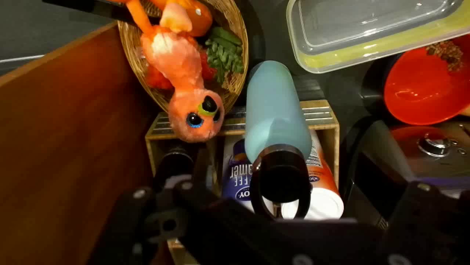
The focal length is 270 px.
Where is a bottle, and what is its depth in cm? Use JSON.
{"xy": [278, 140], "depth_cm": 26.7}
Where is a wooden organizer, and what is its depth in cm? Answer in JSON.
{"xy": [320, 118], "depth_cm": 41.9}
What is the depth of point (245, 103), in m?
0.476
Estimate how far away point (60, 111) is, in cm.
26.5
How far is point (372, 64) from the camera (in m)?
0.430
